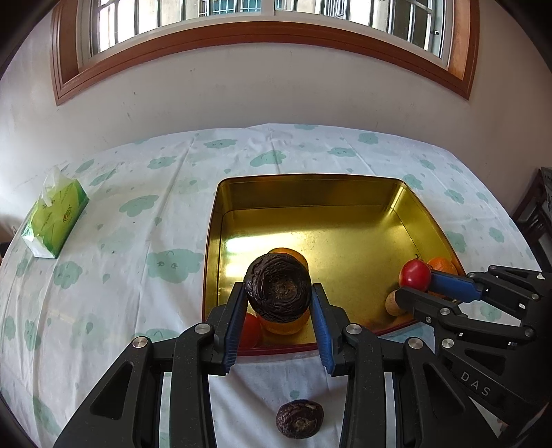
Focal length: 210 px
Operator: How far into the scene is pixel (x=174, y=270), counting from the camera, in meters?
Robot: Approximately 0.200 meters
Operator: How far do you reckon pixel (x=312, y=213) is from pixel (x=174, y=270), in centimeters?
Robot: Approximately 17.4 centimeters
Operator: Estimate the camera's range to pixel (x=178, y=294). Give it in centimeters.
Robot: Approximately 18.2 centimeters
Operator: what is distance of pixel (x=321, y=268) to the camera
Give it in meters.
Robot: Approximately 0.210 meters
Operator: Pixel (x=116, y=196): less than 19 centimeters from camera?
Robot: No
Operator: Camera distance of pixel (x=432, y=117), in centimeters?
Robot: Approximately 53.5 centimeters
